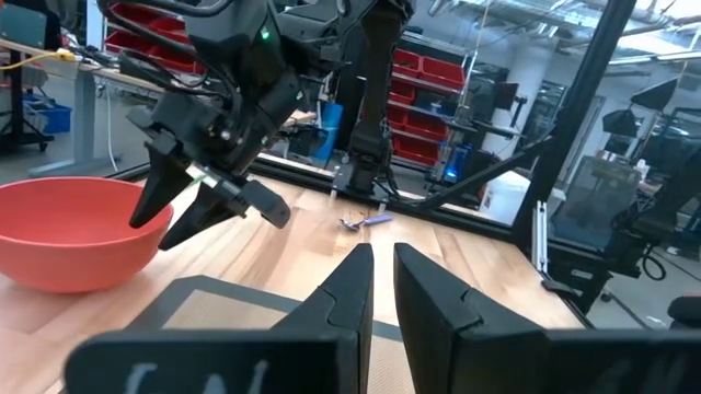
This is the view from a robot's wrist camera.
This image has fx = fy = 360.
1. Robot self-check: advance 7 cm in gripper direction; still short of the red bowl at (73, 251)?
Yep
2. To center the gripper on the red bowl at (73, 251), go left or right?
Left
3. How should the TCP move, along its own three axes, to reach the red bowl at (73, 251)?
Left by 23.3 cm, down by 7.8 cm, forward by 15.2 cm
